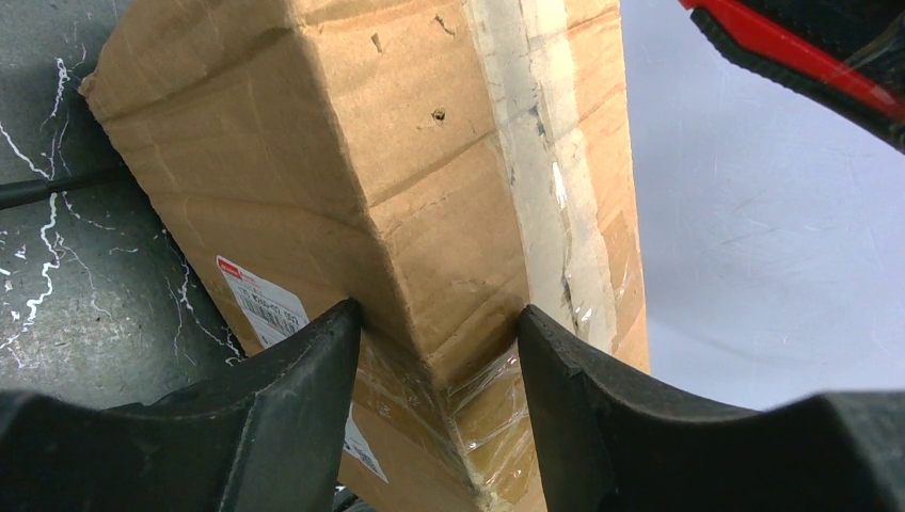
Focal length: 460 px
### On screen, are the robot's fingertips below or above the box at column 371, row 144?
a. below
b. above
a. below

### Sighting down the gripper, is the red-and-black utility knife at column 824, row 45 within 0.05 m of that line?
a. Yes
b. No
b. No

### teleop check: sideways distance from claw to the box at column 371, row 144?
left: 0.013 m

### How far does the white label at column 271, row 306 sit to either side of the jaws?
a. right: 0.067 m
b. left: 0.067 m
b. left: 0.067 m

